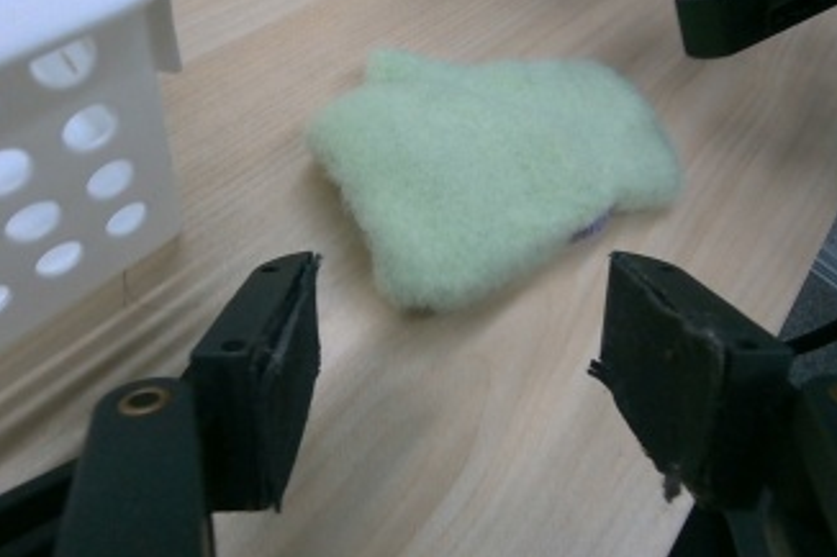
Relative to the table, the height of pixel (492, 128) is 2.0 cm.
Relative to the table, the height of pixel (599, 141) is 2.1 cm.
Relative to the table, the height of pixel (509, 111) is 1.8 cm.
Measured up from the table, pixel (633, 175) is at 2.0 cm.
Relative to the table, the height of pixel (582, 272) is 0.0 cm.
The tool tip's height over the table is 3.6 cm.
